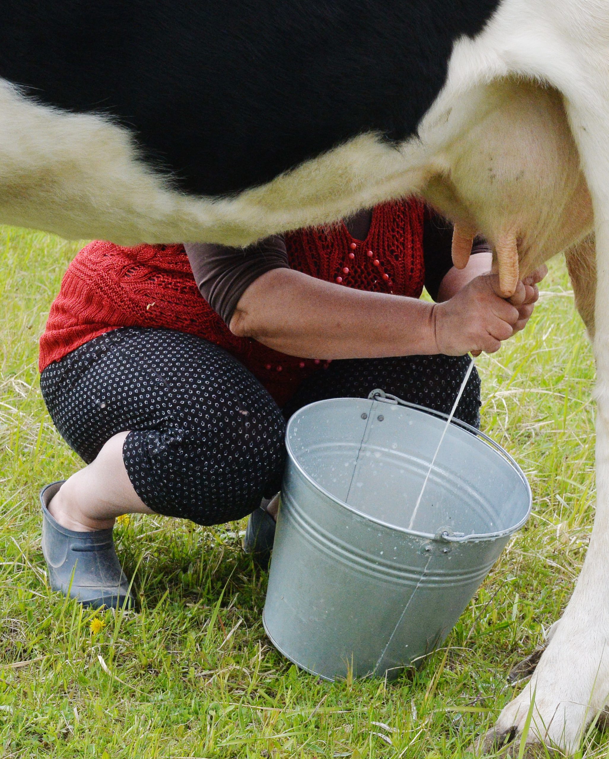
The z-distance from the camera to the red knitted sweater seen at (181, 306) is 1.73 metres.
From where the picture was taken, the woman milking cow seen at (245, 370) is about 1.70 metres away.
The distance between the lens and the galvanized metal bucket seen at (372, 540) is 1.48 metres.
